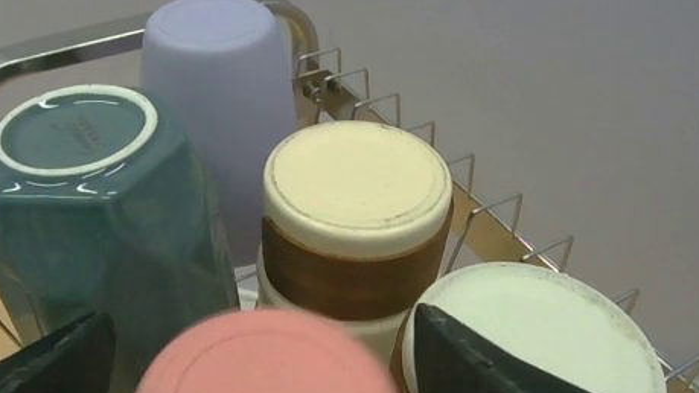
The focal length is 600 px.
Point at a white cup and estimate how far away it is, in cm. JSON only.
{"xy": [547, 343], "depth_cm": 15.1}
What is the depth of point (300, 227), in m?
0.188
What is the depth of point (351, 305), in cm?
19.6
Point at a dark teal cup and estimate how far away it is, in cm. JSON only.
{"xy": [90, 212], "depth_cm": 15.5}
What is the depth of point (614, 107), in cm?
44.7
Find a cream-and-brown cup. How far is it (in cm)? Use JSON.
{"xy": [357, 220], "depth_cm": 18.3}
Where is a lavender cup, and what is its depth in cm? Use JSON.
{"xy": [221, 73], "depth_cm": 22.3}
